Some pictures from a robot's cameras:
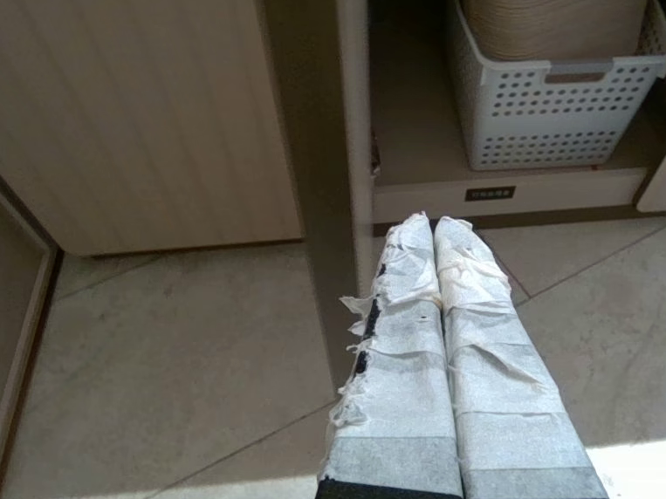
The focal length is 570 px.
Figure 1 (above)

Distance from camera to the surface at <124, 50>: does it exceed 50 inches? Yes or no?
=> No
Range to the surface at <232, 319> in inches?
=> Close to 32.7 inches.
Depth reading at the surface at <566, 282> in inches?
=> The surface at <566, 282> sits about 32.7 inches away.
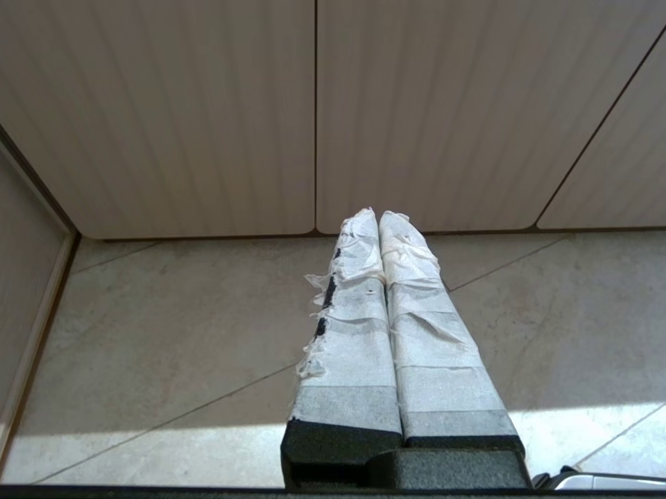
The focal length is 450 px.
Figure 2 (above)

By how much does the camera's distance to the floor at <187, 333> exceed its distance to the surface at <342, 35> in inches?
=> 10.4 inches.
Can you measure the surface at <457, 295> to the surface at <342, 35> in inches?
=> Roughly 20.5 inches in a straight line.
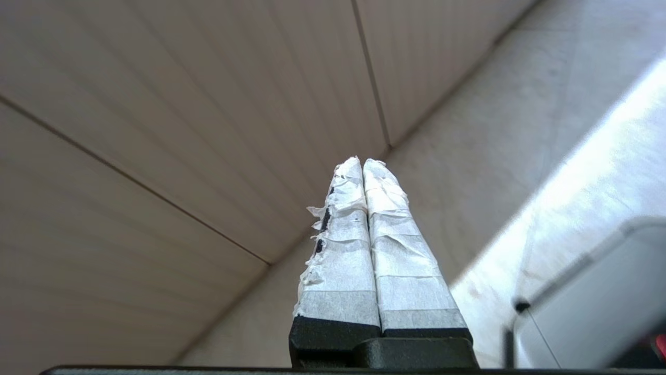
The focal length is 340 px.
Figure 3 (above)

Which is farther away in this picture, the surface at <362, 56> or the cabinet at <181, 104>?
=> The surface at <362, 56> is the more distant one.
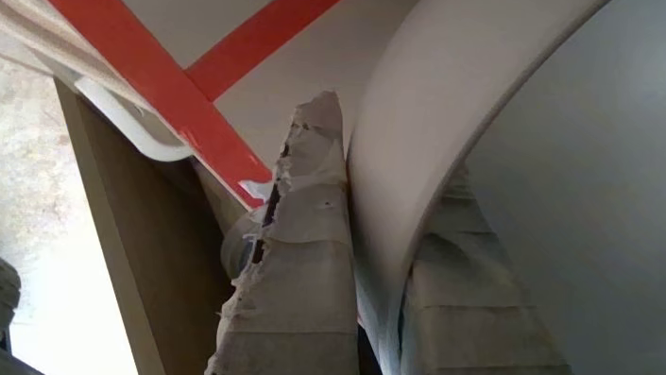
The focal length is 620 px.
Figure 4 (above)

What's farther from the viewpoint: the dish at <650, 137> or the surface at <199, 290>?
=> The surface at <199, 290> is more distant.
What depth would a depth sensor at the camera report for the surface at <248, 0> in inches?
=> Roughly 4.6 inches from the viewpoint.
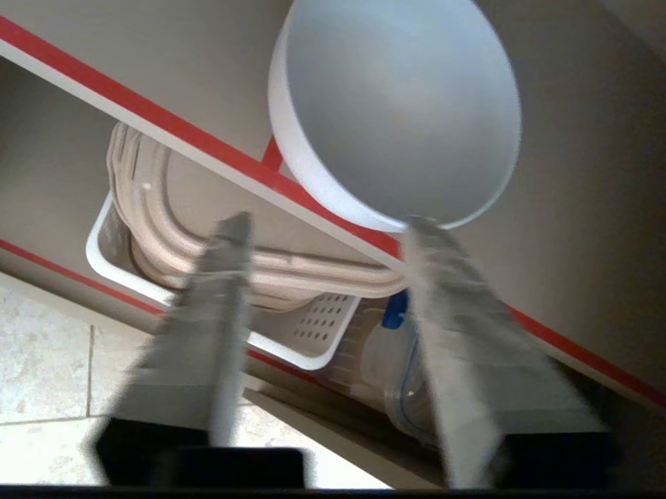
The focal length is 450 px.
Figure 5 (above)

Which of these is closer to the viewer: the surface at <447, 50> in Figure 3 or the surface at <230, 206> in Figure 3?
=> Pretty sure it's the surface at <230, 206> in Figure 3.
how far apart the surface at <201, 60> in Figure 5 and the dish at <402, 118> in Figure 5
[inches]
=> Roughly 4.0 inches in a straight line.
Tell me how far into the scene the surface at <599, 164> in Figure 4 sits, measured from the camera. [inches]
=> That's 7.6 inches.
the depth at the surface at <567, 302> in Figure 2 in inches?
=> Close to 33.1 inches.
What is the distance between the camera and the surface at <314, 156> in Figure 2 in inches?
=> Depth: 26.7 inches.
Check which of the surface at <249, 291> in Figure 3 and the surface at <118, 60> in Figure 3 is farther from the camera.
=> The surface at <249, 291> in Figure 3 is further away.
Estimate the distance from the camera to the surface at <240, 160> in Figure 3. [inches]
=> 22.0 inches.
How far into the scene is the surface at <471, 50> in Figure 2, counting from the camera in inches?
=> Approximately 21.3 inches.
